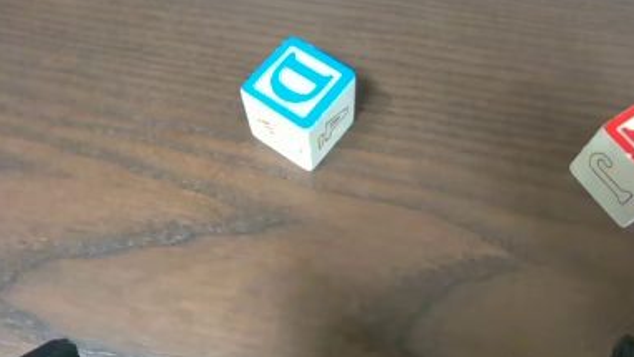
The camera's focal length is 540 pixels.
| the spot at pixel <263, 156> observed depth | 20.4 cm. |
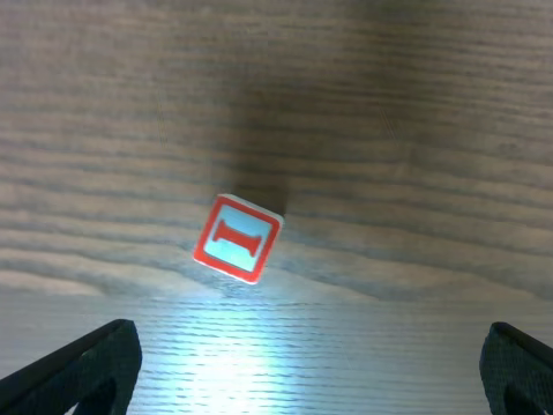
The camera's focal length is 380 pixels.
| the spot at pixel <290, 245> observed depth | 18.7 cm. |
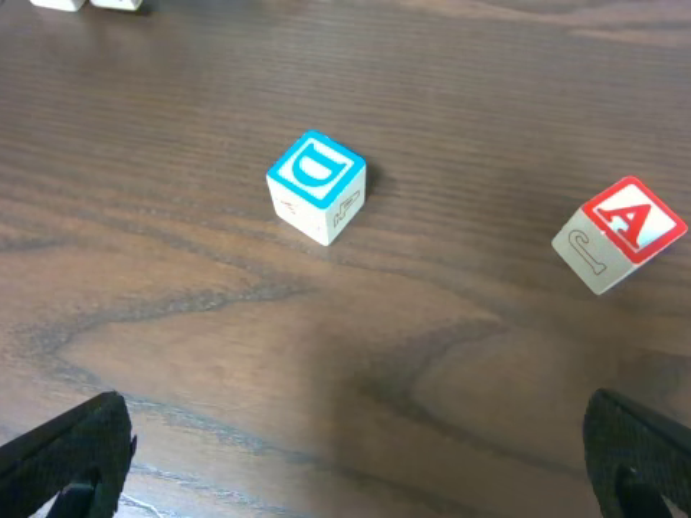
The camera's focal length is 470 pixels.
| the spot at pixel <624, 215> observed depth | 17.3 cm. |
